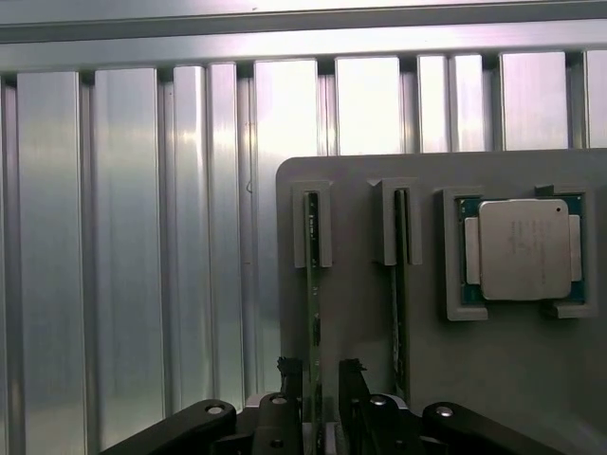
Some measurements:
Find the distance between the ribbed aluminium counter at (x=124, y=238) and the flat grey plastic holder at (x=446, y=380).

My estimate is 0.17 m.

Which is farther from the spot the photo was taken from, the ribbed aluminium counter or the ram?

The ribbed aluminium counter lies farther out.

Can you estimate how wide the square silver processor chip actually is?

Around 0.04 m across.

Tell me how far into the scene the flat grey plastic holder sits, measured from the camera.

Somewhere near 0.17 m.

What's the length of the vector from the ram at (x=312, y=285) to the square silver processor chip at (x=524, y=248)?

I'd say 0.09 m.

